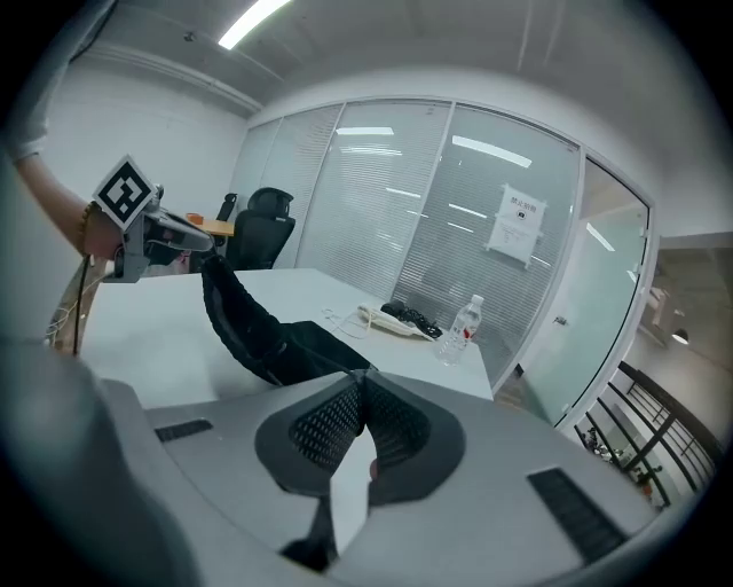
I wonder if the spot at <401, 178> is further away from the camera than the spot at <244, 201>.
1) No 2) Yes
1
I wonder if the spot at <394, 197> is further away from the camera than the spot at <321, 236>.
1) Yes 2) No
2
I wonder if the spot at <380, 304> is further away from the camera than the spot at <251, 289>.
1) No 2) Yes
2
Work out how far the spot at <296, 196> is from the camera's viewpoint.
1) 1.9ft 2) 1.2ft 3) 5.5ft 4) 3.3ft
3
How long would a straight line from the spot at <321, 236> to the spot at <251, 289> be?
1) 8.3ft 2) 37.9ft 3) 17.8ft 4) 3.9ft
4
